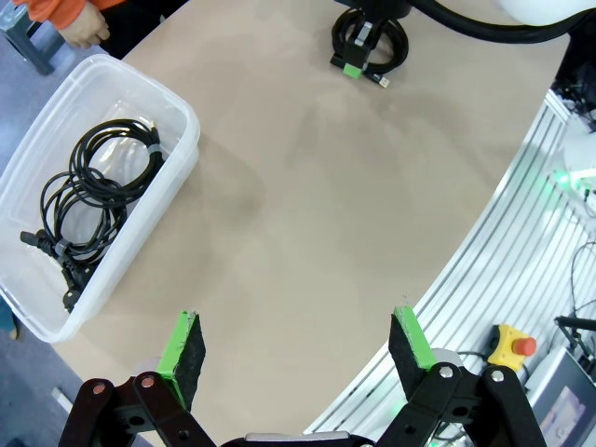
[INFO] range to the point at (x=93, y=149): 39.3 cm
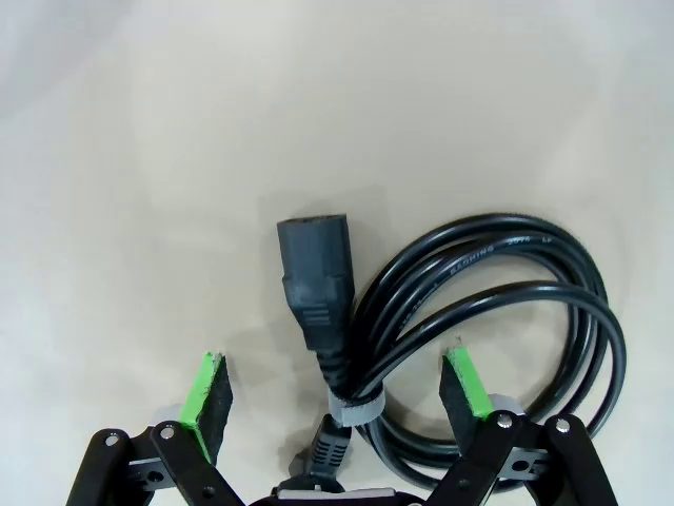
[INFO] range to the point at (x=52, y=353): 14.4 cm
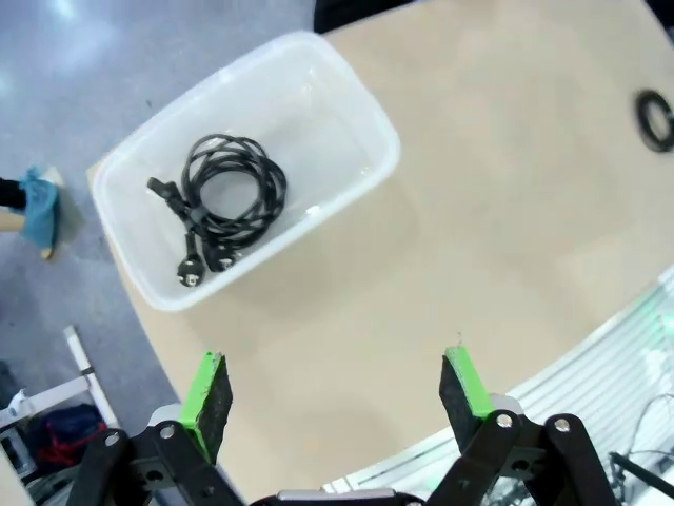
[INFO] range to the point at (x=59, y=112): 143.9 cm
